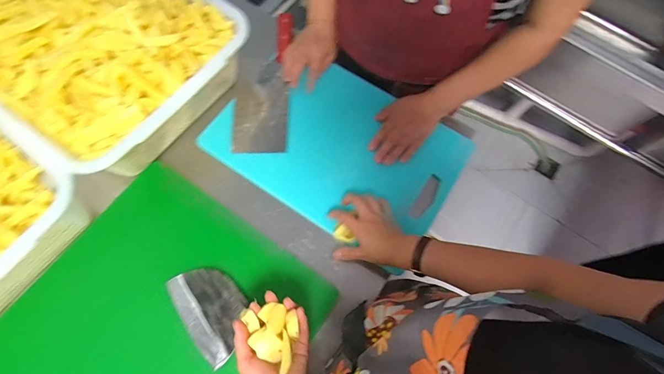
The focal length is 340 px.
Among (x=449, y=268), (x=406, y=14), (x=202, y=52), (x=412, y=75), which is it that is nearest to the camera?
(x=449, y=268)

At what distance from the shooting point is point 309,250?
23.12 inches

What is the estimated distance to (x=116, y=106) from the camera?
515 millimetres

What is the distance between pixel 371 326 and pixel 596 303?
24.4 centimetres

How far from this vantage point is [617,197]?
1421 millimetres

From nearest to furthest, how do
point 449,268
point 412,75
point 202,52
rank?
point 449,268
point 202,52
point 412,75

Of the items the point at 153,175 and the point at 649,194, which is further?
the point at 649,194

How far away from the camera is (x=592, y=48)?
0.757 meters

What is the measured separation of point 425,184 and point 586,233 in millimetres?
1222

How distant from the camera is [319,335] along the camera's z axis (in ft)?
1.771

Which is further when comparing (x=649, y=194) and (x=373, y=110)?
(x=649, y=194)

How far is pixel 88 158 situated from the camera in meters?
0.483

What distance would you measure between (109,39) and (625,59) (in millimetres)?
1008

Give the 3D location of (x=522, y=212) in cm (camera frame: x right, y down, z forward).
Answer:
(80.5, 10.8, 144.3)

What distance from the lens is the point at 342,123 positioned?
648 mm

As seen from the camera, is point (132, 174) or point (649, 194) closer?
point (132, 174)

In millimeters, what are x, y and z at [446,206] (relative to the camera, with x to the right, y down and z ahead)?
(531, 88, 1579)

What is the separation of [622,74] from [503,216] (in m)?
0.837

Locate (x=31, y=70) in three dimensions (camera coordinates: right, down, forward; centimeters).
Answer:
(-46.3, -17.9, 52.6)

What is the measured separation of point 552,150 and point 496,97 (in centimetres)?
32.4

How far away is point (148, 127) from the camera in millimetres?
517

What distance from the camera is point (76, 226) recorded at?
1.771ft

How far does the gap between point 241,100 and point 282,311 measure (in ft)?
1.349
